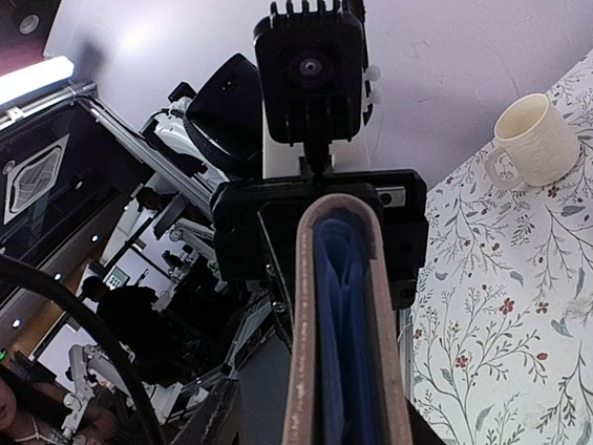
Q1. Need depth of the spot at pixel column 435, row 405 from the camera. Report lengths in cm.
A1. 32.5cm

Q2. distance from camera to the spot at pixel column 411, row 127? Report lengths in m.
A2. 0.662m

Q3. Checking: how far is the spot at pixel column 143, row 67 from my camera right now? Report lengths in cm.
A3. 70.2cm

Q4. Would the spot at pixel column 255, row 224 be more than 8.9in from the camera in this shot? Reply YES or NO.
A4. NO

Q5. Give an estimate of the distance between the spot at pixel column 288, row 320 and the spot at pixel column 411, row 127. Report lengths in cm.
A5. 60.6cm

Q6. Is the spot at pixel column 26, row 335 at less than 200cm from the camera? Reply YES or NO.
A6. NO

